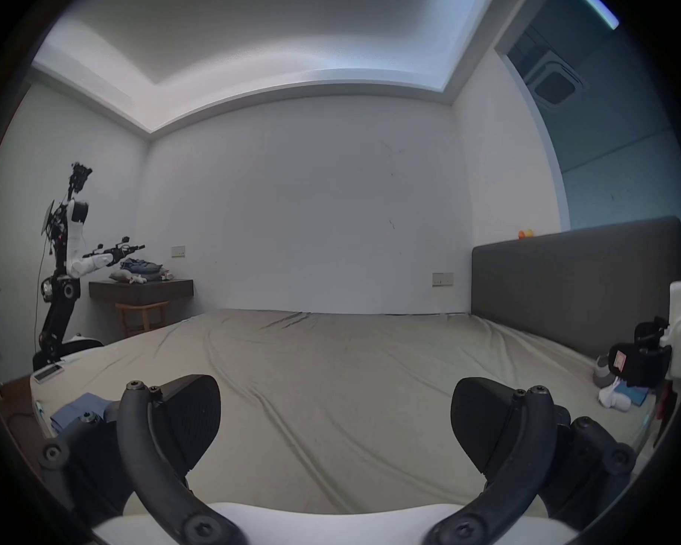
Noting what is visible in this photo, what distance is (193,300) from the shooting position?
1507 millimetres

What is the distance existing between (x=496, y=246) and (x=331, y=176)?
1.236 meters

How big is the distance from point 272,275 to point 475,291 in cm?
149.6

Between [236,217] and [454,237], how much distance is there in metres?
1.674

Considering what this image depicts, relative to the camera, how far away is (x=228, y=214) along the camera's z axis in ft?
4.859

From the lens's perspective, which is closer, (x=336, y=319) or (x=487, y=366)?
(x=487, y=366)

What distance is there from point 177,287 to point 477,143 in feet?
8.342

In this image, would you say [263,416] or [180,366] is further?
[180,366]

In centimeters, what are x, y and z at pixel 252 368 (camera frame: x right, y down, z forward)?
(-29.2, 32.2, 62.0)

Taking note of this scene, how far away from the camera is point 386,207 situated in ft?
4.788

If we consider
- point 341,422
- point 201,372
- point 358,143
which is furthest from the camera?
point 358,143

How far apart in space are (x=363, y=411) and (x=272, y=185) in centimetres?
154.5

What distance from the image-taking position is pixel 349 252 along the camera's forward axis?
58.00 inches

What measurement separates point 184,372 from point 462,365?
934 mm

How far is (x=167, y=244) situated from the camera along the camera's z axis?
4.910ft

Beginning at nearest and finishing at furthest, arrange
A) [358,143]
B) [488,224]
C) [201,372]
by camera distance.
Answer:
[201,372] → [488,224] → [358,143]

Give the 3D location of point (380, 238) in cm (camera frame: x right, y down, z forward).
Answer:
(28.5, -24.2, 146.6)

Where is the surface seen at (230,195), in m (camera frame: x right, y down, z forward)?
(-0.879, -0.623, 1.476)

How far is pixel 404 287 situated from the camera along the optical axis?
1.467 m

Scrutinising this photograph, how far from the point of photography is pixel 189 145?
4.809ft

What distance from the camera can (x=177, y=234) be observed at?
1.493m

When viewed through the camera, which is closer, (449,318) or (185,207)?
(449,318)

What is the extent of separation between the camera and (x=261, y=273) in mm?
1489
